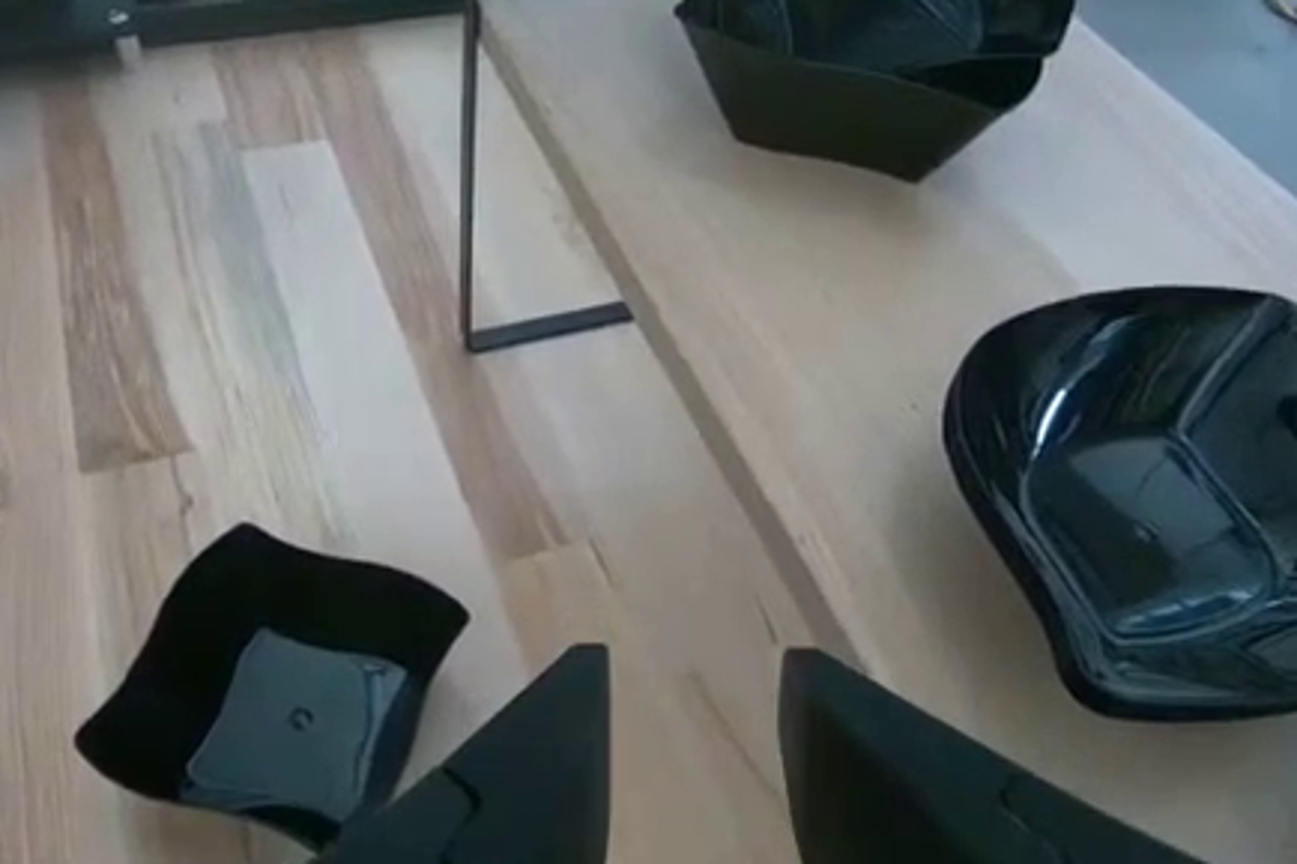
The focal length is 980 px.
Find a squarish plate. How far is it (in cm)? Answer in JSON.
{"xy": [276, 692], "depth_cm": 31.2}
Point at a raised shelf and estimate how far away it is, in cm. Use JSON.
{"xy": [844, 309], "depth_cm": 22.6}
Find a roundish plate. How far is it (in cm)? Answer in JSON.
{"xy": [1199, 500], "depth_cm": 17.5}
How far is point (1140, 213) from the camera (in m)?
0.26
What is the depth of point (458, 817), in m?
0.07
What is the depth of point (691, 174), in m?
0.25
